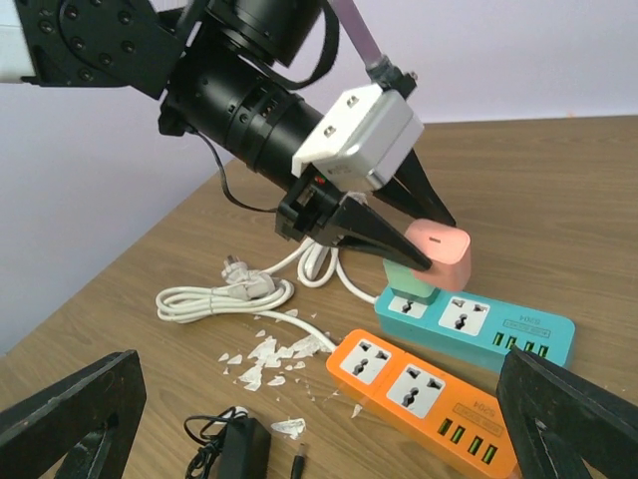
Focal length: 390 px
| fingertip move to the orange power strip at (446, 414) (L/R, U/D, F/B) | Right by 9cm, down by 16cm, forward by 12cm |
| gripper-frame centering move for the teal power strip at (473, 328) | Right by 12cm, down by 13cm |
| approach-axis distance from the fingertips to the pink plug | 16cm |
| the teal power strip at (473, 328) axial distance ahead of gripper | 18cm |
